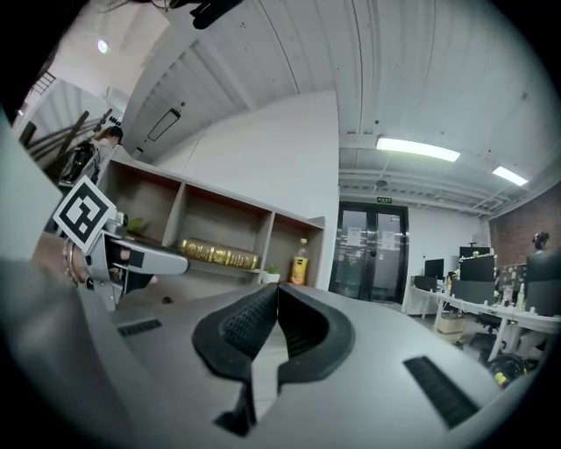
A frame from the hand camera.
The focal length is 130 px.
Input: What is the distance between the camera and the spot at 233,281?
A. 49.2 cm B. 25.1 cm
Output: A. 49.2 cm
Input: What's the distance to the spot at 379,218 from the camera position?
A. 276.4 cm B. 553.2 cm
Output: A. 276.4 cm
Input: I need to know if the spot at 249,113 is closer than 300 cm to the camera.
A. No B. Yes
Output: B. Yes
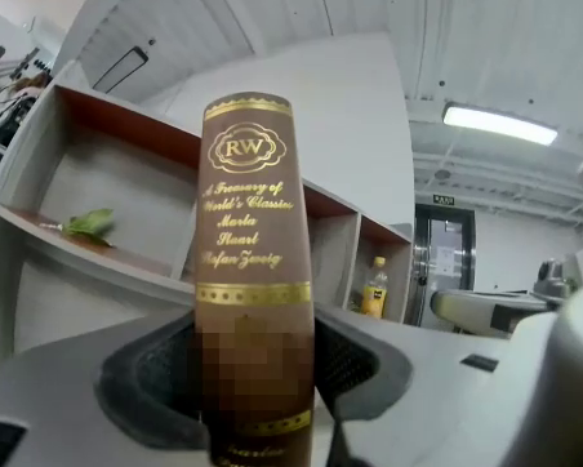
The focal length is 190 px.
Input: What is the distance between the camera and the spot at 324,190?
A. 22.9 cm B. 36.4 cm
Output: B. 36.4 cm
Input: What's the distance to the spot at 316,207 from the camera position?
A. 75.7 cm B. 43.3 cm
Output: B. 43.3 cm
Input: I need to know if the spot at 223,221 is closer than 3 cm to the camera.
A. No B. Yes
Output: A. No
